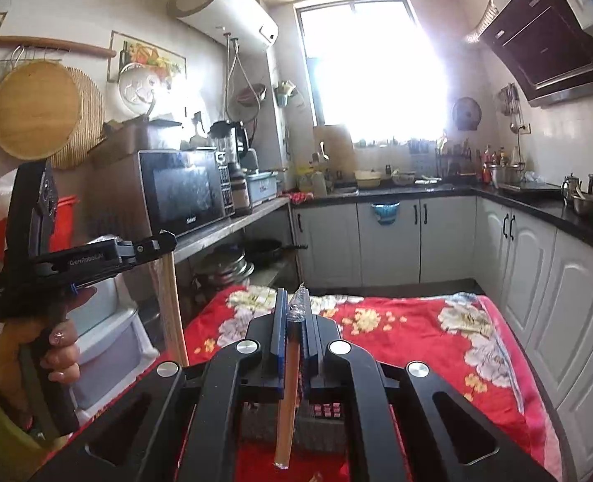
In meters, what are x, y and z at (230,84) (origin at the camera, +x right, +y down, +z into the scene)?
(-0.466, -1.110, 1.523)

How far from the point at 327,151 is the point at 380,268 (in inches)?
41.39

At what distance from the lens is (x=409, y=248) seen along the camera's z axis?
1.55m

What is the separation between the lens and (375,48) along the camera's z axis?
172.8 centimetres

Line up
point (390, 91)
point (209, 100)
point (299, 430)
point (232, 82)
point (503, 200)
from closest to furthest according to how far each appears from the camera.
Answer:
point (299, 430) < point (503, 200) < point (209, 100) < point (232, 82) < point (390, 91)

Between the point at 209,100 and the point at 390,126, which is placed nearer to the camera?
the point at 209,100

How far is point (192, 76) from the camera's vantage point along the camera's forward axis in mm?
1217

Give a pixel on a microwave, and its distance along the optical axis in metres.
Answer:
(187,190), 0.741 metres

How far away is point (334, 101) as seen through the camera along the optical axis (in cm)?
198.6

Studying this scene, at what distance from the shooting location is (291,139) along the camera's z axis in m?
2.06

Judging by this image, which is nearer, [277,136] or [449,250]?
[449,250]

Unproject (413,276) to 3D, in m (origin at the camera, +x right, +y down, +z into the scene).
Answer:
(0.803, 0.244, 1.605)

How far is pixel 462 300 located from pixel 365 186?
4.586ft

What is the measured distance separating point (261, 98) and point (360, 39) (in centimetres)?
118.1

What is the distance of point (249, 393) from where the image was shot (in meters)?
0.07

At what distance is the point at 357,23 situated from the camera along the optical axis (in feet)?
5.57

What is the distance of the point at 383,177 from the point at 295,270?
1.01 meters

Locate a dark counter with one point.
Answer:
(543, 207)

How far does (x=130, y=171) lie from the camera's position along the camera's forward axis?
552 millimetres

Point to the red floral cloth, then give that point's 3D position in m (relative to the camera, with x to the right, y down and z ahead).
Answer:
(419,335), at (0.262, 0.204, 0.472)
